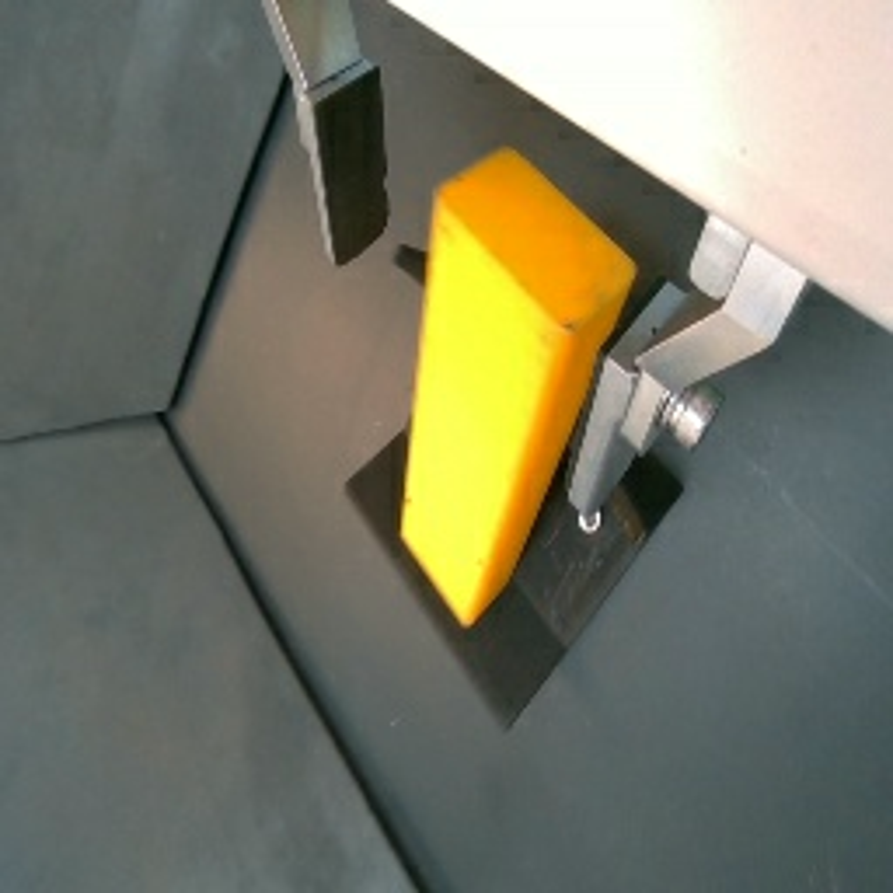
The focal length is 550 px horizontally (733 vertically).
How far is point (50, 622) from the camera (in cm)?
36.4
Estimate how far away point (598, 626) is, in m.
0.25
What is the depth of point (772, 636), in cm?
21.6
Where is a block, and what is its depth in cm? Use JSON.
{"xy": [507, 368], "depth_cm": 15.2}
